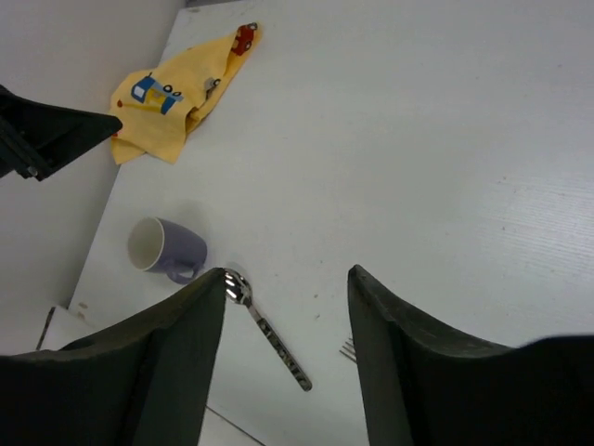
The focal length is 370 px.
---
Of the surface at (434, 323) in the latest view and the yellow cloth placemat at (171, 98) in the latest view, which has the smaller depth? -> The surface at (434, 323) in the latest view.
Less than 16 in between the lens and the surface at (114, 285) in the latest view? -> No.
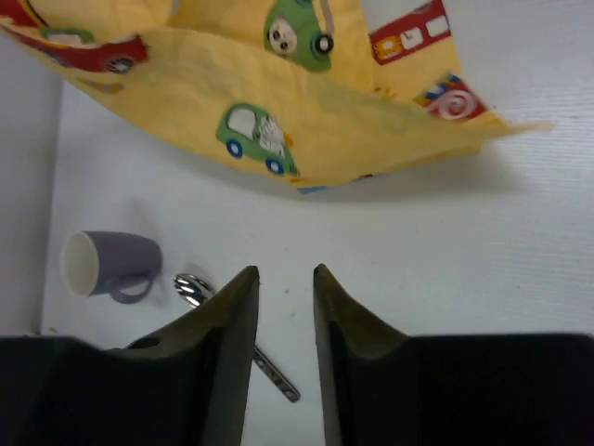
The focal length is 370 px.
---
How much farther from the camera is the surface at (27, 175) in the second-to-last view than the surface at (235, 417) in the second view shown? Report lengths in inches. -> 9.5 in.
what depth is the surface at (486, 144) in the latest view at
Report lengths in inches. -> 12.4 in.
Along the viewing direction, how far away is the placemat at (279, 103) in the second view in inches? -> 10.5 in.
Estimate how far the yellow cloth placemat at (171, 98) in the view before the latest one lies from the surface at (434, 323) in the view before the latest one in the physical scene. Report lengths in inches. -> 27.6 in.
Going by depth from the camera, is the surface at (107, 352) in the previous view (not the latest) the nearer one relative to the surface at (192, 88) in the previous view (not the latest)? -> Yes.
